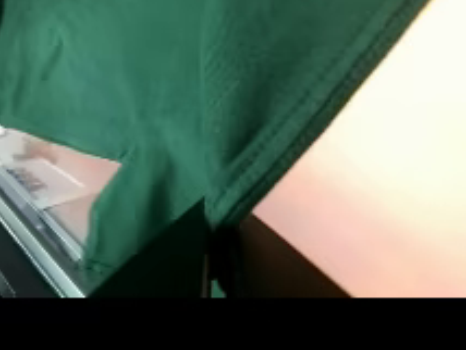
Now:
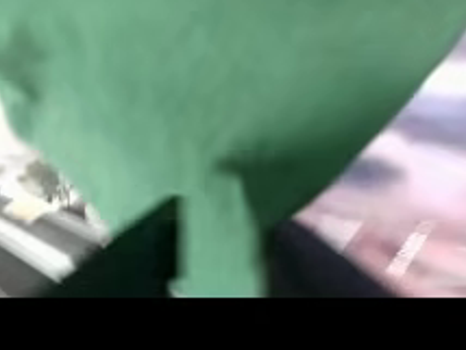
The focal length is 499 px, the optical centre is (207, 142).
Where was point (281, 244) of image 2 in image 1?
on the gripper
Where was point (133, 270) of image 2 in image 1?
on the gripper
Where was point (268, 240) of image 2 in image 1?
on the gripper
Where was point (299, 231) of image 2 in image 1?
on the gripper
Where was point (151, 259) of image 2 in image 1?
on the gripper
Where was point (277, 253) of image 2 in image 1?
on the gripper
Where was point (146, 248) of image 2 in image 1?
on the gripper
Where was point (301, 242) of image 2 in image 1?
on the gripper
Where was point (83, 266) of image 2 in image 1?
on the gripper
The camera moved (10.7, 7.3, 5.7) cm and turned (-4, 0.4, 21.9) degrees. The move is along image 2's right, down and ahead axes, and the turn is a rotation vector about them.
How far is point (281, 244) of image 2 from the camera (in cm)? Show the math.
Match in image 1: it moves with the camera, so can't triangulate
Depth ≈ 12.9 cm
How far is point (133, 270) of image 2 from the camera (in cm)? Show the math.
Match in image 1: it moves with the camera, so can't triangulate
Depth ≈ 11.0 cm
